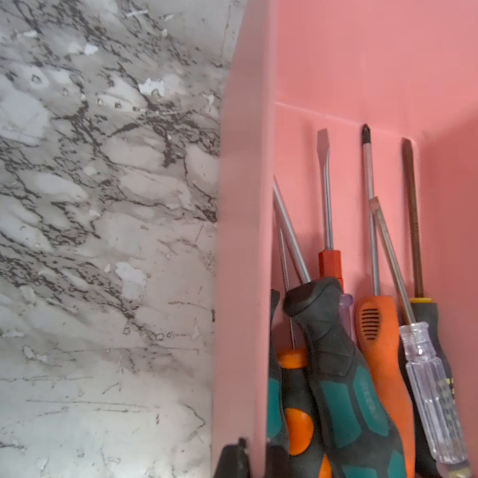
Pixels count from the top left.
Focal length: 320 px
Needed: the hand-frame displacement taking the fingertips to the storage box at (459, 71). Measure in millimeters.
Head 103 mm right, 103 mm up and 120 mm forward.
Robot, is the orange screwdriver at (377, 311) under 260 mm from your finger tips?
yes
